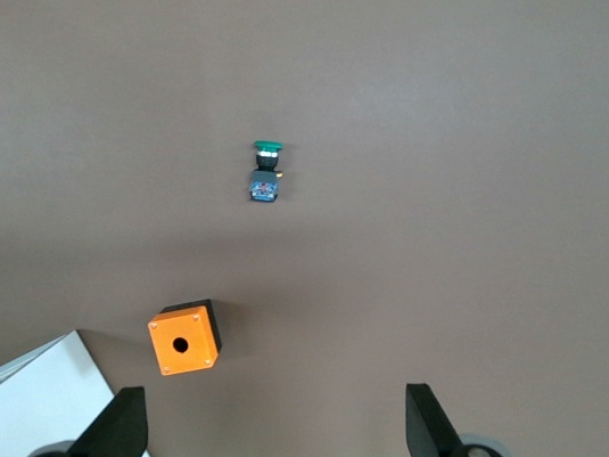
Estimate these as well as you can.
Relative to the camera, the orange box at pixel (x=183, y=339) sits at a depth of 59.9 cm.
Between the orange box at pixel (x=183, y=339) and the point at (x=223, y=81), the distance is 35.2 cm.
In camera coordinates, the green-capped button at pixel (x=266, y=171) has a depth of 58.7 cm.
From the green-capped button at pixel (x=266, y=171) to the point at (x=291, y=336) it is 24.4 cm.
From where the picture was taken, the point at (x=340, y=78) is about 58.5 cm away.
